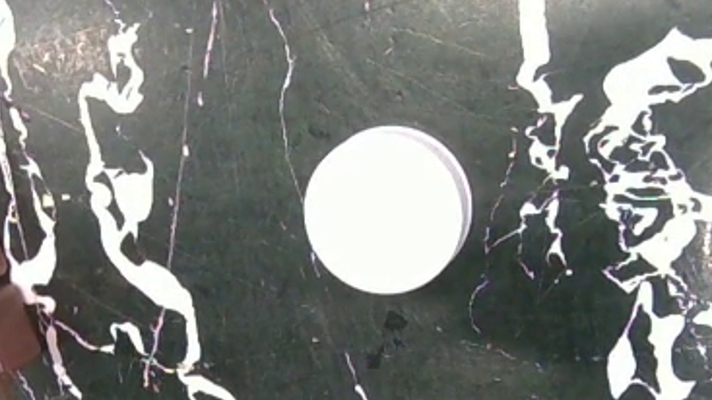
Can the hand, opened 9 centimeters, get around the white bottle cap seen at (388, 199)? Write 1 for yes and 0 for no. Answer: 1
